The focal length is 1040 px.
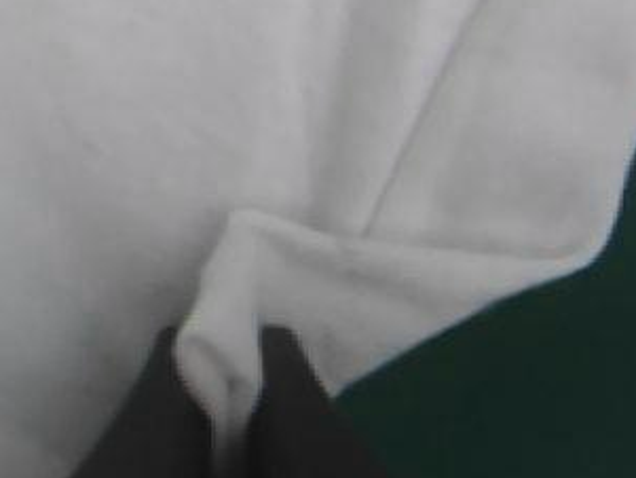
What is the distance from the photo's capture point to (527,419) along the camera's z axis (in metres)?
0.144

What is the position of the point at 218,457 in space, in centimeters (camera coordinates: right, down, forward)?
(-1.0, 2.2, 11.0)

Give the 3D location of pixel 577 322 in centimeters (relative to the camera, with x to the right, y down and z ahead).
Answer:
(3.2, 1.0, 13.4)

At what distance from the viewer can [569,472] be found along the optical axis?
0.147 meters

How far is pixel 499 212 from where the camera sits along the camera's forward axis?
128mm

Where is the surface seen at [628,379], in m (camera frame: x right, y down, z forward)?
(0.038, 0.017, 0.137)

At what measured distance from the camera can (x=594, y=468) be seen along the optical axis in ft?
0.477

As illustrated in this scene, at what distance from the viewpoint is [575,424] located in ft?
0.467

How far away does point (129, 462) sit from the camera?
0.090 m

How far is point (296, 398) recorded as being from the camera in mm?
102

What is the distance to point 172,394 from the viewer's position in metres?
0.102

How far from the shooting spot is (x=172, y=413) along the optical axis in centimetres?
9.8
